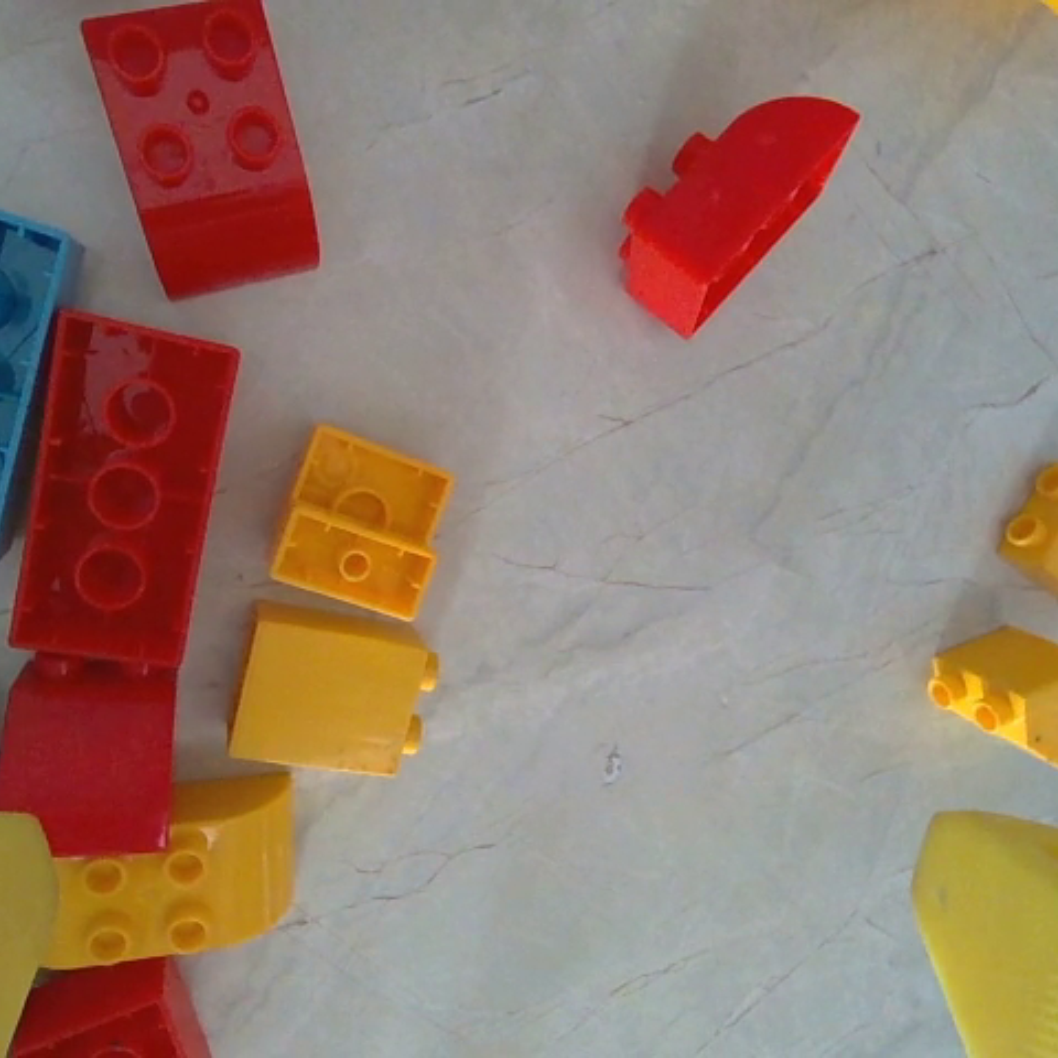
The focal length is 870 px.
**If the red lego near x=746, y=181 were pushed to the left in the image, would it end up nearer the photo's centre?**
yes

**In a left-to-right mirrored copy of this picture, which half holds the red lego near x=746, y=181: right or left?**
left

